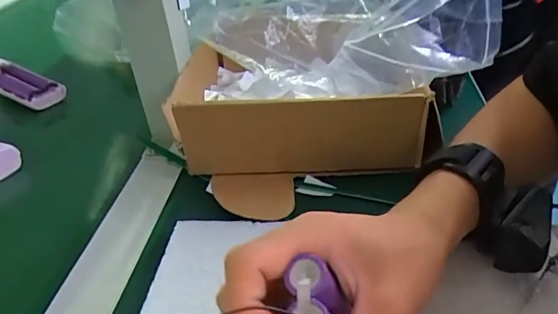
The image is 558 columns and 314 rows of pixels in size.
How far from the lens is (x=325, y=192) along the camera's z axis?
0.366m

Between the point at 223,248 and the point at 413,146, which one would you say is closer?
the point at 223,248

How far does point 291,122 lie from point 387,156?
0.090 metres

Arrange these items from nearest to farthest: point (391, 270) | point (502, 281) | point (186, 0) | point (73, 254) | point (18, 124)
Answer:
point (391, 270) → point (502, 281) → point (186, 0) → point (18, 124) → point (73, 254)

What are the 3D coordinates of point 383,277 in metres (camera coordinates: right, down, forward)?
(0.048, 0.055, 0.196)

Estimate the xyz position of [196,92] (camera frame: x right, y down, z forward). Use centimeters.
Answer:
(-8.0, -6.5, 47.5)

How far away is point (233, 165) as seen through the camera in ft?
1.259

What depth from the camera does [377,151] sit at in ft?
1.221

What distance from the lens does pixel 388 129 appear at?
359 mm

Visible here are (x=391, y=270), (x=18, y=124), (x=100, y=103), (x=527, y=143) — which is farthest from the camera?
(x=100, y=103)

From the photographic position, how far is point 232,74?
51.0 cm

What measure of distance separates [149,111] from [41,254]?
1.185ft

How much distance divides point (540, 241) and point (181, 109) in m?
0.265

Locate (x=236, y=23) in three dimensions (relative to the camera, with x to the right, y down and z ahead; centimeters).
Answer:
(-4.0, -13.4, 46.3)

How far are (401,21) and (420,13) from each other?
31 mm

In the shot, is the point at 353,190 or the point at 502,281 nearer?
the point at 502,281

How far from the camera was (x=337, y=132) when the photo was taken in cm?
36.1

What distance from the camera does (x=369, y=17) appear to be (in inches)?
18.14

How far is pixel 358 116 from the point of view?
0.351 metres

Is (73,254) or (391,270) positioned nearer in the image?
(391,270)

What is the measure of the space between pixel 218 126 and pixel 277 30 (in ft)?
0.421

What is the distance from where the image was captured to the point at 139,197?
0.386 metres

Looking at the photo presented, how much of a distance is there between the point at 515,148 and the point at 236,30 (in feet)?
0.975
